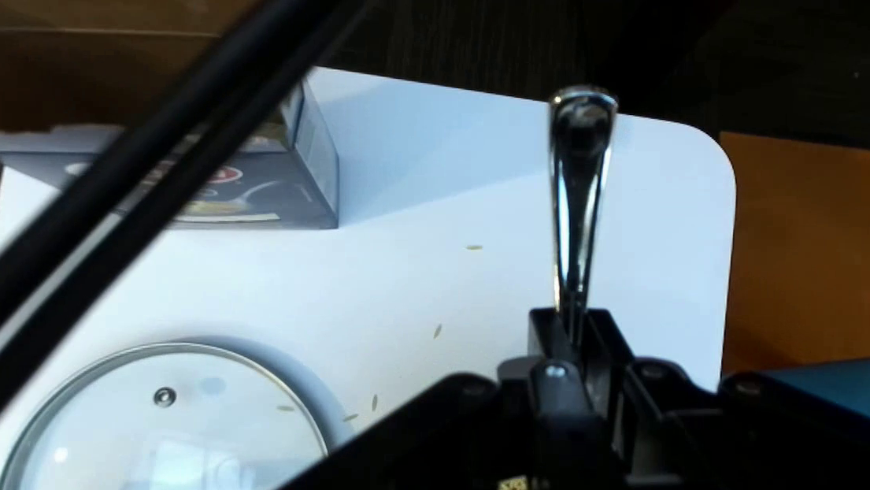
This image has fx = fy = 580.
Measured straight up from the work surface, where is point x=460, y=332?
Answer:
0 mm
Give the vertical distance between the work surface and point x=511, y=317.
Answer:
0 mm
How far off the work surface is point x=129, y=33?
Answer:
126 mm
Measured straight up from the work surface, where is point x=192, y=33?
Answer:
126 mm
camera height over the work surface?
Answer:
326 mm
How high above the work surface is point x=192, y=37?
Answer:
123 mm
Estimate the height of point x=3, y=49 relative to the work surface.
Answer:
119 mm
